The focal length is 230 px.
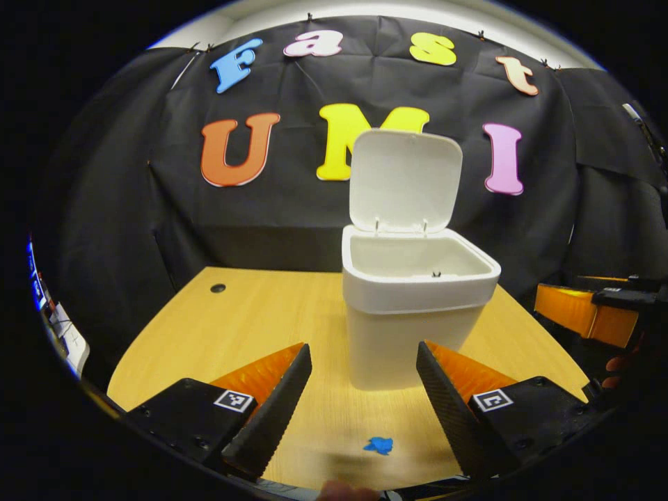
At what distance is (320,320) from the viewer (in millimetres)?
519

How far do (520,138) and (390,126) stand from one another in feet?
1.530

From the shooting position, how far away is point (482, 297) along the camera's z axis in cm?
20.4

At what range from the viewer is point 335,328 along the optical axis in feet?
1.611

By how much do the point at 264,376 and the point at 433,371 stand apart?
0.093 metres

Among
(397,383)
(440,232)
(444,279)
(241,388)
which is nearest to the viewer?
(241,388)

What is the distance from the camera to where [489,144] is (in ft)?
1.756

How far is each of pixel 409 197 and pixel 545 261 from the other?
699mm

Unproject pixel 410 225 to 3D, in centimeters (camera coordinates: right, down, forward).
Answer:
(13.3, -5.2, 37.2)

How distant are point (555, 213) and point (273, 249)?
3.346 feet

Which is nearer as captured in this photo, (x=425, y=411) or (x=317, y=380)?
(x=425, y=411)

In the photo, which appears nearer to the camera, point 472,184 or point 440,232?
point 440,232

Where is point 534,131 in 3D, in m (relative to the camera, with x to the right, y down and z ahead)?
(0.664, -0.490, 0.420)

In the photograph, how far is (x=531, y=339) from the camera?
340 mm

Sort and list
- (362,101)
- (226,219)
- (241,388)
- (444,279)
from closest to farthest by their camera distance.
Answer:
(241,388) < (444,279) < (362,101) < (226,219)

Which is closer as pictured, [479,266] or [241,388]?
[241,388]

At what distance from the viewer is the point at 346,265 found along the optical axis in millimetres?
234

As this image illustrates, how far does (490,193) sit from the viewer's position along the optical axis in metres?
0.582

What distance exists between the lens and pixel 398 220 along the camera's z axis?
1.217 feet

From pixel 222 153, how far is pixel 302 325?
678 mm

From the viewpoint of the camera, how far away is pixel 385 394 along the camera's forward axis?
0.997ft

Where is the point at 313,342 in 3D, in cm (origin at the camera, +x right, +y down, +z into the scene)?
(-5.1, 22.5, 44.4)

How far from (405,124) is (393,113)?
60mm
